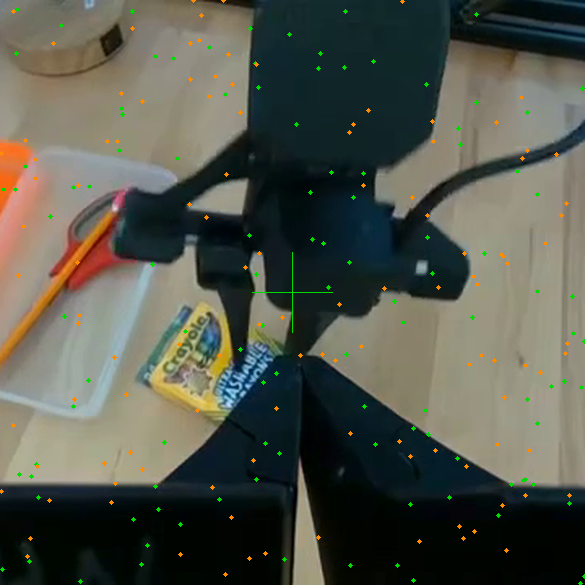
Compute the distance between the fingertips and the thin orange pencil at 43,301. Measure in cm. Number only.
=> 35.1
